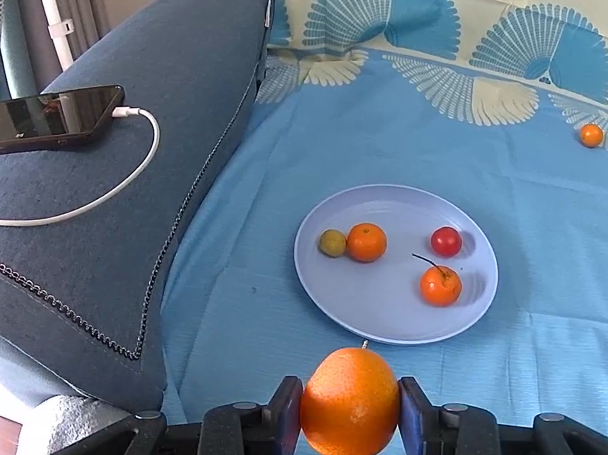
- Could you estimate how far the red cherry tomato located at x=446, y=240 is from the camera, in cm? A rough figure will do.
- 44 centimeters
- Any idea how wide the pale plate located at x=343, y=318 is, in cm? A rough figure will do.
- 20 centimeters
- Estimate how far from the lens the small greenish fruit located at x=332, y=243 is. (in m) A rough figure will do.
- 0.42 meters
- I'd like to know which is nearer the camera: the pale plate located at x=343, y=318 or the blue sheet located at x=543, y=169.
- The pale plate
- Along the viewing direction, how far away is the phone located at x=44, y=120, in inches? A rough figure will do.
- 11 inches
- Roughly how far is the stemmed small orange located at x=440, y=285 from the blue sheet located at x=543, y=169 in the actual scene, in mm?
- 292 millimeters
